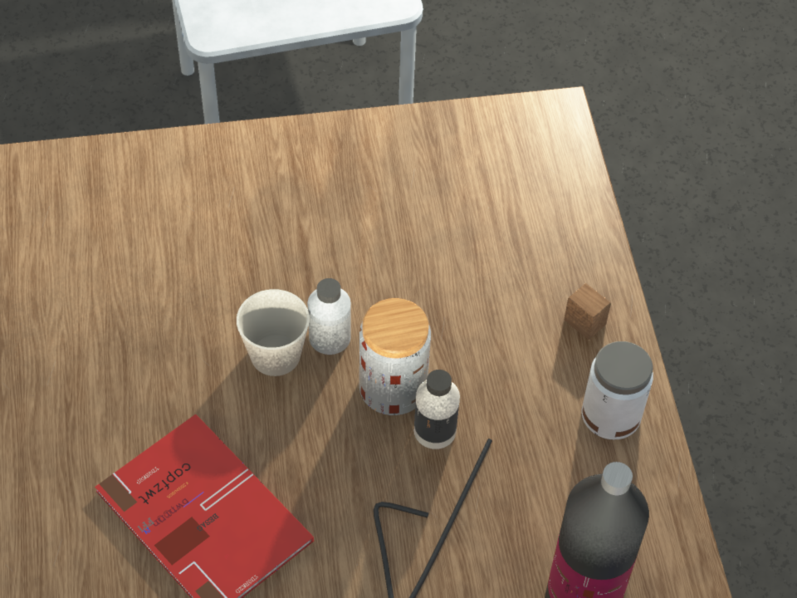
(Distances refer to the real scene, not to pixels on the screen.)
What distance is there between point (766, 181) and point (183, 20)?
49.16 inches

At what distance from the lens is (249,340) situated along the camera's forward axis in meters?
1.985

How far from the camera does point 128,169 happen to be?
2.243m

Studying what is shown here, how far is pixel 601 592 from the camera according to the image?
1.762 m

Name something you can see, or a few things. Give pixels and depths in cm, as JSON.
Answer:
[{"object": "jar", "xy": [618, 390], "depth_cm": 191.8}]

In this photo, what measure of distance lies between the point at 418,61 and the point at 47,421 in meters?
1.688

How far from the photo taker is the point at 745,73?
348.3cm

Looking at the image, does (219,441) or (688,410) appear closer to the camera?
(219,441)

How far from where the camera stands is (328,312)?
200.7 centimetres

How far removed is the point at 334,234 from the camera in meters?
2.186

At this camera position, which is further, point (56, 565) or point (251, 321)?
point (251, 321)

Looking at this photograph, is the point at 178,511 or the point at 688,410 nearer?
the point at 178,511

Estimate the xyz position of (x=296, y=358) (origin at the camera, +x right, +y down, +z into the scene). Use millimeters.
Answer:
(-129, 76, 2038)

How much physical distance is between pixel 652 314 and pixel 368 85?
80.7cm

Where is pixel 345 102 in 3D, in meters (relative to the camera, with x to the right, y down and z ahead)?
(-0.112, -0.418, 3.408)

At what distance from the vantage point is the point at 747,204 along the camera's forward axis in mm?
3275

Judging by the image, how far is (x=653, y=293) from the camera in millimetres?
3143

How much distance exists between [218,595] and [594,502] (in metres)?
0.483
